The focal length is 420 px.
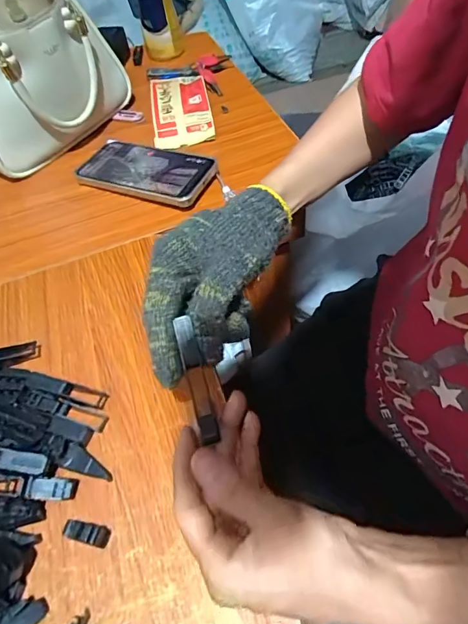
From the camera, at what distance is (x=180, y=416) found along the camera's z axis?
339 mm

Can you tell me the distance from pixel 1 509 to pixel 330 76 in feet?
6.02

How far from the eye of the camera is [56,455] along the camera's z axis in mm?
324

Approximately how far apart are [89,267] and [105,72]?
0.30 metres

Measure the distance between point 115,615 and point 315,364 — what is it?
25.1 centimetres

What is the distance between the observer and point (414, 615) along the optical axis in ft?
0.74

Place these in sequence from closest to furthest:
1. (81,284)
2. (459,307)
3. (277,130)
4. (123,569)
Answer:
(459,307) → (123,569) → (81,284) → (277,130)

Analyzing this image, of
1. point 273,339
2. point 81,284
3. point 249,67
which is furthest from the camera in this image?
point 249,67

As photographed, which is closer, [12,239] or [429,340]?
[429,340]

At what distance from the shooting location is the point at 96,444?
1.095 feet

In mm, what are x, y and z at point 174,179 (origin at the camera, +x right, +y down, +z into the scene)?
(-68, -155, 465)

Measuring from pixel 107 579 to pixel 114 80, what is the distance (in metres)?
0.56

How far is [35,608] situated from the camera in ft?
0.93

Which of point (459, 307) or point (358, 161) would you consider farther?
point (358, 161)

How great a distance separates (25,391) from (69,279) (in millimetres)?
118

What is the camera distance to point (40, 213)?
48.4 cm

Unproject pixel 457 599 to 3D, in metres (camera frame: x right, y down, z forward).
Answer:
(0.112, 0.139, 0.231)

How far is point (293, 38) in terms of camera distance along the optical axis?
156.9 cm

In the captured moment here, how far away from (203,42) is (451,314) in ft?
2.38

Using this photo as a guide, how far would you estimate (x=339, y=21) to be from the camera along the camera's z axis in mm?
1826

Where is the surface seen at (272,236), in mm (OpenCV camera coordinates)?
(28, -57, 297)

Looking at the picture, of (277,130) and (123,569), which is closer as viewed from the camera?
(123,569)

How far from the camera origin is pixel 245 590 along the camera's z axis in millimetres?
228
